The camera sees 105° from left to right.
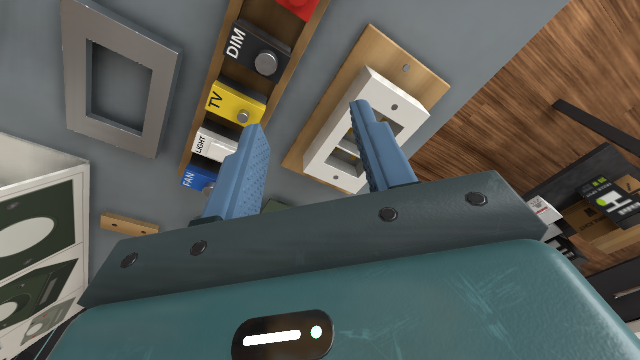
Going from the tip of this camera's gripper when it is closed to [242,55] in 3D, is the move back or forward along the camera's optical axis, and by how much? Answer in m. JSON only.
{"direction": "forward", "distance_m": 0.035}

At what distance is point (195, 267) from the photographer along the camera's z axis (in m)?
0.061

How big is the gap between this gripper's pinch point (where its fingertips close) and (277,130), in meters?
0.127

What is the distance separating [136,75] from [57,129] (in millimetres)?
117

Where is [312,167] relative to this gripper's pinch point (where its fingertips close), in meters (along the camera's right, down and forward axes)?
(0.000, 0.019, 0.110)

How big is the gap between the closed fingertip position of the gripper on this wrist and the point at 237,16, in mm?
115

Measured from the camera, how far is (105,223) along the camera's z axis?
0.341 metres

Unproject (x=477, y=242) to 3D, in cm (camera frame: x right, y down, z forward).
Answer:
(3.3, 1.3, 5.2)

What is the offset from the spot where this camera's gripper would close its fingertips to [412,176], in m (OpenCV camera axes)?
(0.040, 0.031, -0.064)

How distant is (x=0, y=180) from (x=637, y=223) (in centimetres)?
184.5

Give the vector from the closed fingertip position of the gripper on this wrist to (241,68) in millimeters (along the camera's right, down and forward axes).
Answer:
(-62, -67, 70)

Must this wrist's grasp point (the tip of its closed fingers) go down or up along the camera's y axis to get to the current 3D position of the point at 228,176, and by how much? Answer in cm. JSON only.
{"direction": "down", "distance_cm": 3.1}

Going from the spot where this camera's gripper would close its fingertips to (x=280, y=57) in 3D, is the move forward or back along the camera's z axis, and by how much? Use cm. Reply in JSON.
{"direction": "forward", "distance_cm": 3.8}

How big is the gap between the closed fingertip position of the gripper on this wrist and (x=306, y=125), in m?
0.114

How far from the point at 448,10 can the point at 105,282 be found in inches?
10.66

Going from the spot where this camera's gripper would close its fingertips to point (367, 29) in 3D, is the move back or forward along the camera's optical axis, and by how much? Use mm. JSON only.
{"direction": "forward", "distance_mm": 55}

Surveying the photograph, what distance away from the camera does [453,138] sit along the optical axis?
1.247 metres

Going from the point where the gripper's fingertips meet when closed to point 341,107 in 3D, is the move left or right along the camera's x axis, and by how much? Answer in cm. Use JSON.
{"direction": "right", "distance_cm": 2.8}

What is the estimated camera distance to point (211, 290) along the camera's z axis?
5.6 cm

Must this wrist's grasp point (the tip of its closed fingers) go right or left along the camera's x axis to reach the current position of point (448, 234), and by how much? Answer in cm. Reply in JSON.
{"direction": "right", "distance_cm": 3.5}
